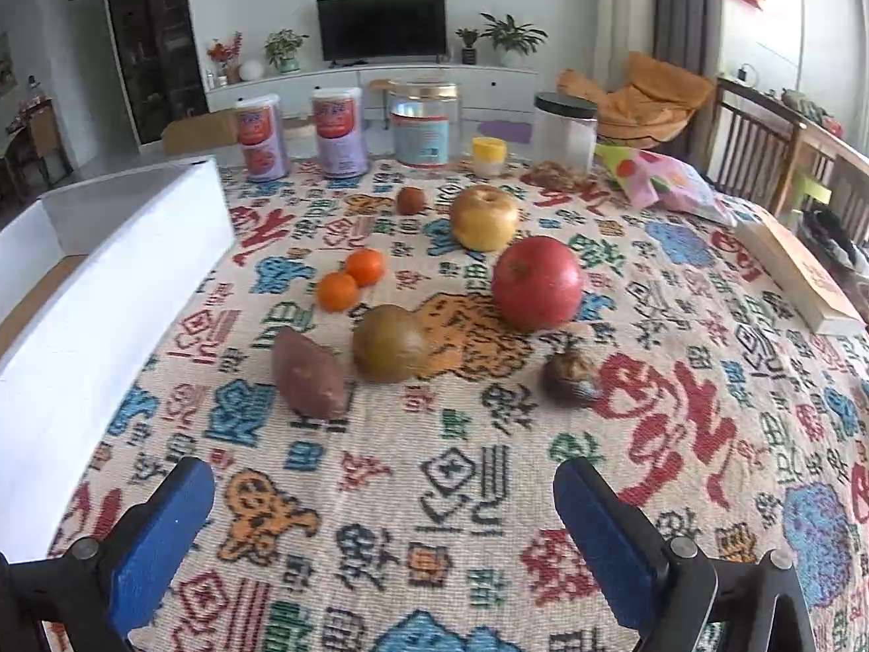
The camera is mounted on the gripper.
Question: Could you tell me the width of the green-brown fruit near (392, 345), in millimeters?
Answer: Around 46 mm.

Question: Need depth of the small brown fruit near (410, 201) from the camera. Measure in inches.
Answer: Around 16 in.

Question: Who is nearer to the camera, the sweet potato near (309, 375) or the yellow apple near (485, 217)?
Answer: The sweet potato.

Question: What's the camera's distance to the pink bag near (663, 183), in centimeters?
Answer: Around 40 cm.

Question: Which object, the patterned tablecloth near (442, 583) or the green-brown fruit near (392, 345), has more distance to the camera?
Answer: The green-brown fruit.

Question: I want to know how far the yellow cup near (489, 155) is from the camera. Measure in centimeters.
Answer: Around 47 cm.

